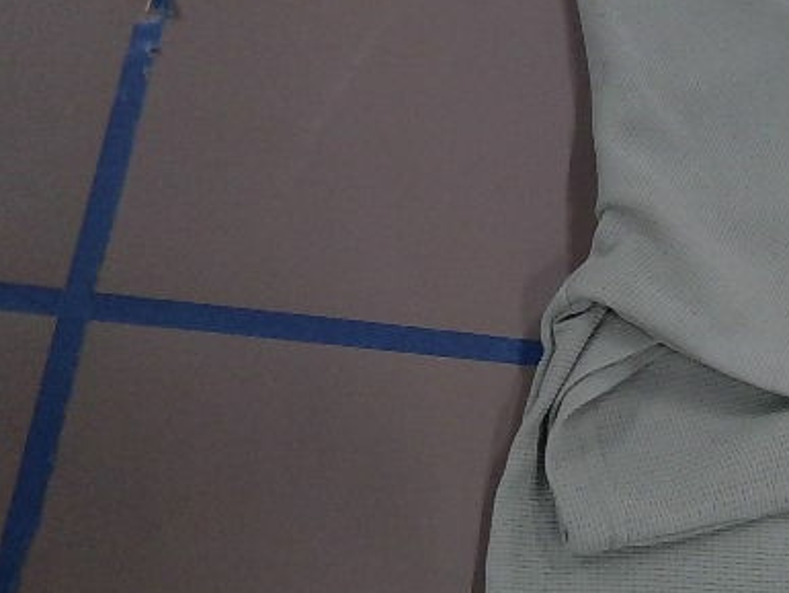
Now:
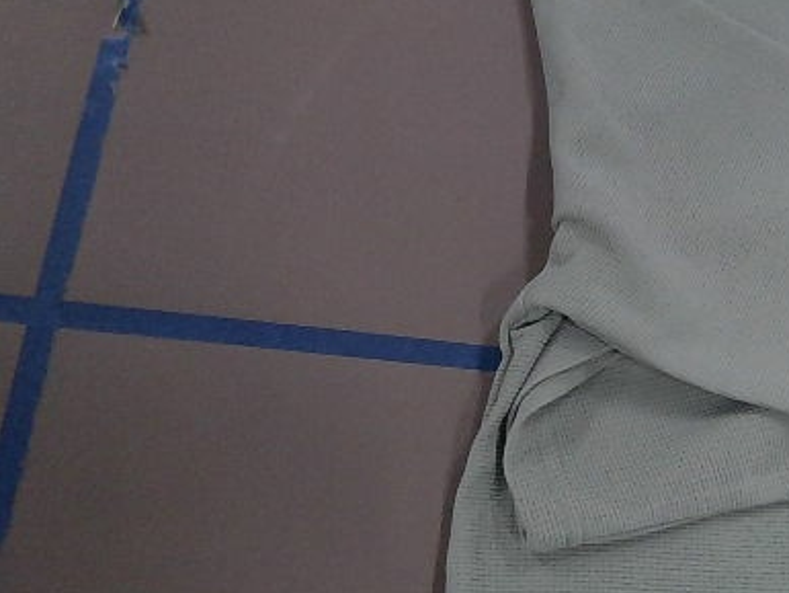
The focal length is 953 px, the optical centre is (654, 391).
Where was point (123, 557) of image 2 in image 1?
[156, 556]
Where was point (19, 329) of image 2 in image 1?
[50, 321]
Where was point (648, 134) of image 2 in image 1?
[694, 119]
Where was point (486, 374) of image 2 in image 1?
[527, 369]
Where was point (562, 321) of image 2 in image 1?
[606, 313]
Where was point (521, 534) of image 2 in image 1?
[563, 535]
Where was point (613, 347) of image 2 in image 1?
[659, 341]
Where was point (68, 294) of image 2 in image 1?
[100, 285]
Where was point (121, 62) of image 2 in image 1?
[154, 47]
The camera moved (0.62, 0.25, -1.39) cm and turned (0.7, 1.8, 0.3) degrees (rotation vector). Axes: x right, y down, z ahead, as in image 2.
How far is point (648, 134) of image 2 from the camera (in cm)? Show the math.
In image 1: (694, 119)
Lens distortion: small
Without the rotation = (694, 119) rotated by (-0.7, -1.8, -0.3) degrees = (663, 132)
Shift in x = 663 - 648 = 15 px
Pixels from centre = 663 - 654 = 9 px
Depth = (focal length * move right - pixels from centre * move ahead) / shift = (953 * 0.62 - 9 * (-1.39)) / 15 = (590.86 - (-12.51)) / 15 = 603.37 / 15 = 40.2 cm
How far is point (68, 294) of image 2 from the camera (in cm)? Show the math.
In image 1: (100, 285)
Lens distortion: small
Without the rotation = (100, 285) rotated by (-0.7, -1.8, -0.3) degrees = (59, 298)
Shift in x = 59 - 68 = -9 px, too small to triangulate
Depth by eye: about 32.9 cm
